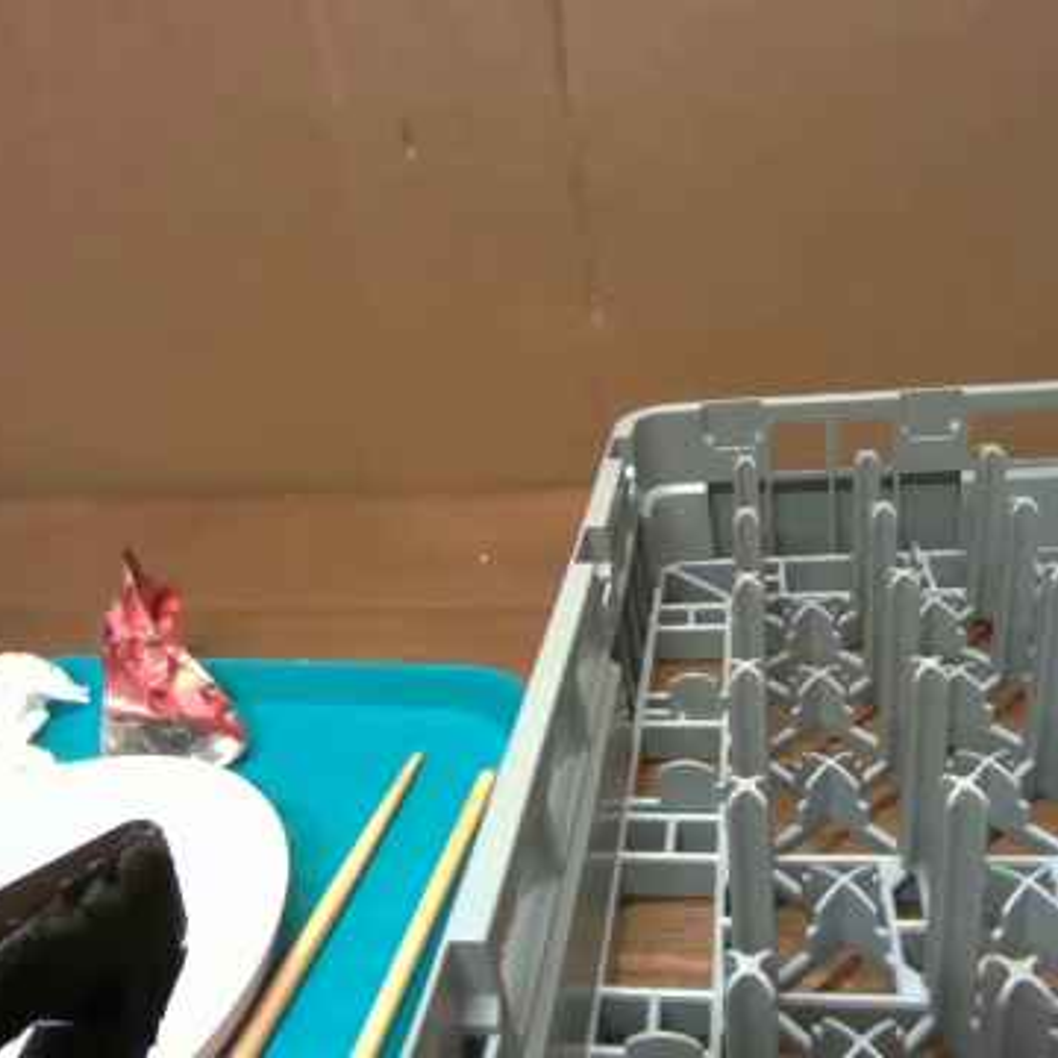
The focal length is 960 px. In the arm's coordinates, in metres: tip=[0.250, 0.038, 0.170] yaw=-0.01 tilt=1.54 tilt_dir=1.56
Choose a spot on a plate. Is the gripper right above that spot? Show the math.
Plate: at (1, 833)
Where the gripper would land: below the image
Offset right in the image: about -0.258 m
Offset up in the image: about 0.199 m
Image right, in the arm's axes = (cos(yaw), sin(yaw)) = (cos(-0.01), sin(-0.01)) = (1.000, -0.010)
Image up, in the arm's axes = (-sin(yaw), cos(yaw)) = (0.010, 1.000)
Move = offset right * image right + offset up * image up = -0.258 * (1.000, -0.010) + 0.199 * (0.010, 1.000) = (-0.256, 0.202) m
Target = tip + move = (0.250, 0.038) + (-0.256, 0.202) = (-0.006, 0.240) m
Distance to move = sqrt((-0.256)^2 + 0.202^2) = 0.326 m
Lined up (within 0.02 m)? 0.326 >= 0.02, so no
